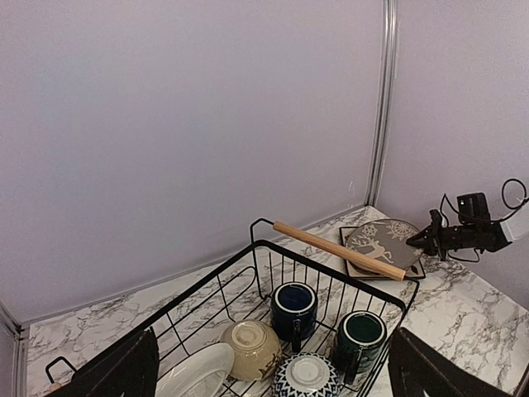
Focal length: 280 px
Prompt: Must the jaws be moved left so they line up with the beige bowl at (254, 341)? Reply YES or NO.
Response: YES.

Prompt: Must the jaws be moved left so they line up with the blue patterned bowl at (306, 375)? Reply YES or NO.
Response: NO.

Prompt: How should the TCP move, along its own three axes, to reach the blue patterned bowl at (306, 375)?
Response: 5.4 cm right, then 30.3 cm down, then 16.4 cm forward.

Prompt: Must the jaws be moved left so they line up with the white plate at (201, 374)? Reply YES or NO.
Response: YES.

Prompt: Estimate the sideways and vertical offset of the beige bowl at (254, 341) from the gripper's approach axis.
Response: 2.7 cm left, then 28.9 cm down.

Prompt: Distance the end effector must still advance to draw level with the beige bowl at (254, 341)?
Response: 22.4 cm.

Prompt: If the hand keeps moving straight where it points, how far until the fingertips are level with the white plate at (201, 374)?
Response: 11.6 cm.

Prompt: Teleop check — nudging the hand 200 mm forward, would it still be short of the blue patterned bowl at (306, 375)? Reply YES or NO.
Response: NO.

